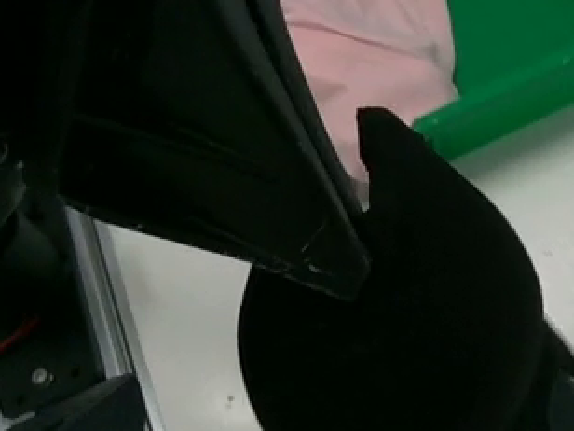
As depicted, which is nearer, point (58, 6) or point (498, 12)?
point (58, 6)

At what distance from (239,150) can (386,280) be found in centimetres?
5.4

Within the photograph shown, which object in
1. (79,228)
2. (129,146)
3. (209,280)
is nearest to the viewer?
(129,146)

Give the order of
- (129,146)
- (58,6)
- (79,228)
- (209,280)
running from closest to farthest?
(58,6), (129,146), (209,280), (79,228)

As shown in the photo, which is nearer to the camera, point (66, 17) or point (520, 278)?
point (66, 17)

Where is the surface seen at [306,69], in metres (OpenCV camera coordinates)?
(0.014, -0.092, 0.484)

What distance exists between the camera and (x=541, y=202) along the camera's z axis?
18.34 inches

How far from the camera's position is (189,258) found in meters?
0.53

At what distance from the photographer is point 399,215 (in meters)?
0.20

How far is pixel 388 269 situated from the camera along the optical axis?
202 mm

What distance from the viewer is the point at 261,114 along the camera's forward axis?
18.1cm

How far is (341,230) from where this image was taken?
0.617 feet

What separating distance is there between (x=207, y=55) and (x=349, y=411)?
105 mm

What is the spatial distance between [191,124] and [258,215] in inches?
1.09

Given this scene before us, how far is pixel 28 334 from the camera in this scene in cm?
51.8

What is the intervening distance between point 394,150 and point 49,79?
90mm

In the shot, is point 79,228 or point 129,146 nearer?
point 129,146

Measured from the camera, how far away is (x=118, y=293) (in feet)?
1.72

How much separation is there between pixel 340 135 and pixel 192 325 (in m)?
0.16

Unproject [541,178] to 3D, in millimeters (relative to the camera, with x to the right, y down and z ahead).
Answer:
(168, -25, 476)

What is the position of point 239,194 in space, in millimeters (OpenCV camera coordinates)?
(-12, -5, 191)

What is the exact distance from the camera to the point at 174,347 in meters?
0.49

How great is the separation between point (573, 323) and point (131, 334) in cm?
28.6
